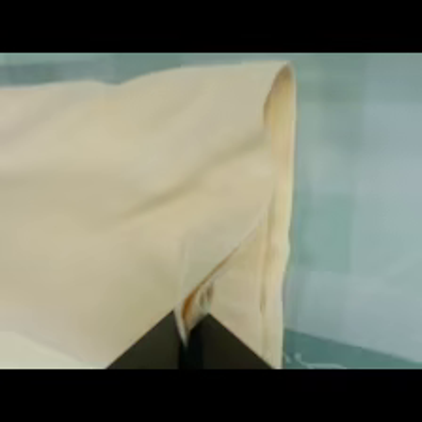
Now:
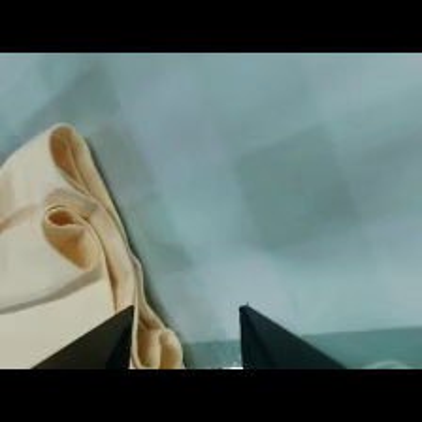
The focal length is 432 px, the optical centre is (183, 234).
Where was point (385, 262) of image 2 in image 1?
out of view
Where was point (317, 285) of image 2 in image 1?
[416, 317]
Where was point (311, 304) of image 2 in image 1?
[400, 329]
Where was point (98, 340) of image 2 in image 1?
on the gripper
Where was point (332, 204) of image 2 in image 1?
out of view
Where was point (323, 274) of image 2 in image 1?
out of view
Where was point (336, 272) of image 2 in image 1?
out of view
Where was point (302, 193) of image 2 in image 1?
out of view
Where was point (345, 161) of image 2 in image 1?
out of view
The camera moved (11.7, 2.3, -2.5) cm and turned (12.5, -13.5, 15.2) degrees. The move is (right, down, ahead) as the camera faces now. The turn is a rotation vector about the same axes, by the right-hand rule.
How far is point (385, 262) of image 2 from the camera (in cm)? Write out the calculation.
Match in image 1: out of view, so can't triangulate
Depth ~ 18.0 cm
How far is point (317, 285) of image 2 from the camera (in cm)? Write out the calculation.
Match in image 1: (416, 317)
Lens distortion: small
With the camera's turn undone = (416, 317) rotated by (-12.5, 13.5, -15.2) degrees = (622, 348)
Shift in x = 622 - 317 = 305 px
Pixels from centre = 622 - 183 = 439 px
Depth = (focal length * move right - pixels from centre * move ahead) / shift = (432 * 11.7 - 439 * (-2.5)) / 305 = (5054.4 - (-1097.5)) / 305 = 6151.9 / 305 = 20.2 cm
